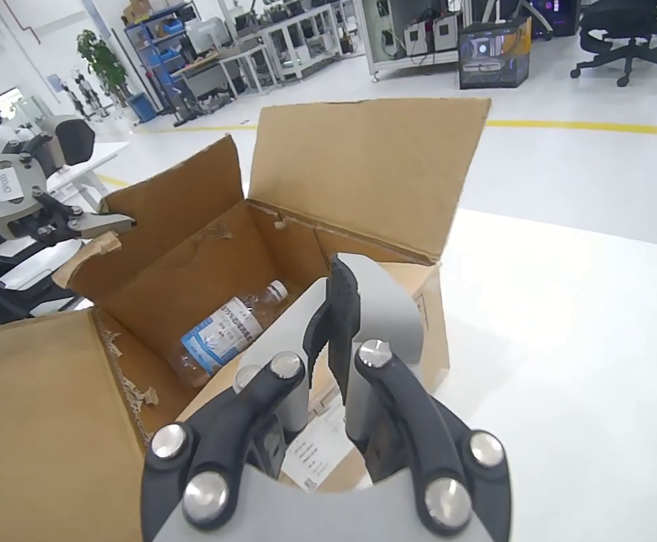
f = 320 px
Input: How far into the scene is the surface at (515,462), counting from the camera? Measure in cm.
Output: 26.6 cm
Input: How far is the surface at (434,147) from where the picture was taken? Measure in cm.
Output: 25.3 cm
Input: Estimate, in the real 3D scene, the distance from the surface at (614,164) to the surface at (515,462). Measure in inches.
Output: 71.3 in
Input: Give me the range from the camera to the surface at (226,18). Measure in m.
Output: 5.150 m
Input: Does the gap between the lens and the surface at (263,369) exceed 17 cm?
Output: no
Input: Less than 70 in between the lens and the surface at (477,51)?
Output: no
